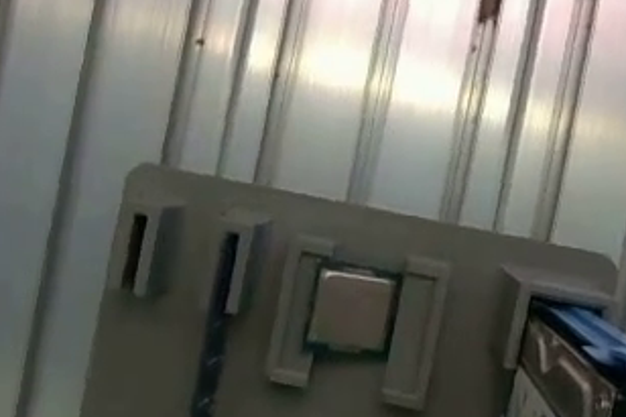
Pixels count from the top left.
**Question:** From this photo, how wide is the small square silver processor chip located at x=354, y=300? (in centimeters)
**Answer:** ~3 cm.

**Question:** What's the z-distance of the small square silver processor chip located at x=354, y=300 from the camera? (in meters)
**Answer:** ~0.32 m.

